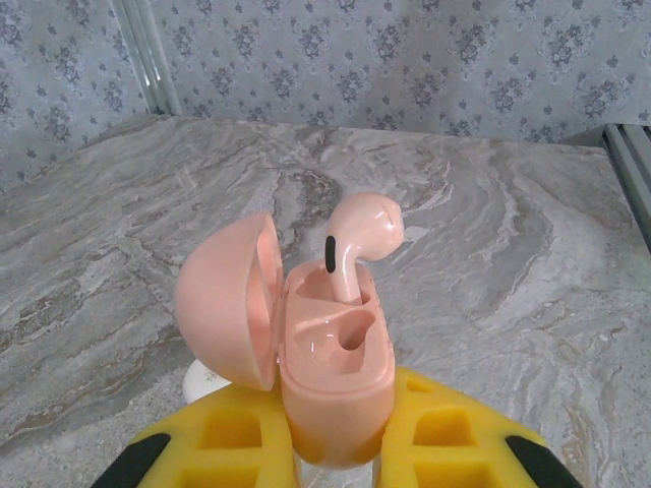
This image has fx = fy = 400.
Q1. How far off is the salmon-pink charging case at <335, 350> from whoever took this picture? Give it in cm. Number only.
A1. 7.7

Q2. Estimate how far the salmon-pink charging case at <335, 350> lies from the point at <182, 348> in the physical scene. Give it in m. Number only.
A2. 0.248

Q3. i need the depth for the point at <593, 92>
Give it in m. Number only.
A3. 0.525

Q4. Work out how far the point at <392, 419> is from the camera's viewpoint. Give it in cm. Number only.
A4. 6.6

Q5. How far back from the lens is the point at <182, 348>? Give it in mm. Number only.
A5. 292

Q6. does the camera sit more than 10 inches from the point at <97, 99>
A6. yes

